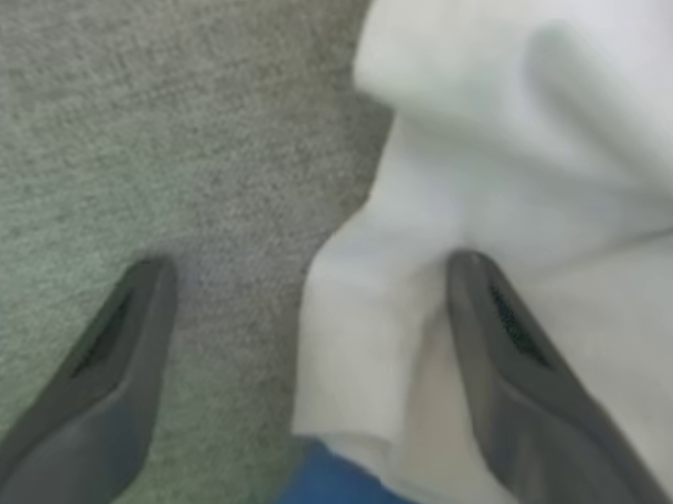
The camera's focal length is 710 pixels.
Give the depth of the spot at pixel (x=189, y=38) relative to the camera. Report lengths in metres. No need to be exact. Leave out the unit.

0.08

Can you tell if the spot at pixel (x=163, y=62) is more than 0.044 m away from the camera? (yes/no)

yes

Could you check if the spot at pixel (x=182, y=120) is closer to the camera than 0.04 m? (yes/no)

no

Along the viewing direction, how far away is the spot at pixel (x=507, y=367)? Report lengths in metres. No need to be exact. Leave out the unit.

0.08

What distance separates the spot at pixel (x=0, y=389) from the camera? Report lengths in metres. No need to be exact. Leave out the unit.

0.09

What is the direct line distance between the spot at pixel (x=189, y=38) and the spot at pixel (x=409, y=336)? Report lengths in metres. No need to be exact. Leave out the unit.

0.05

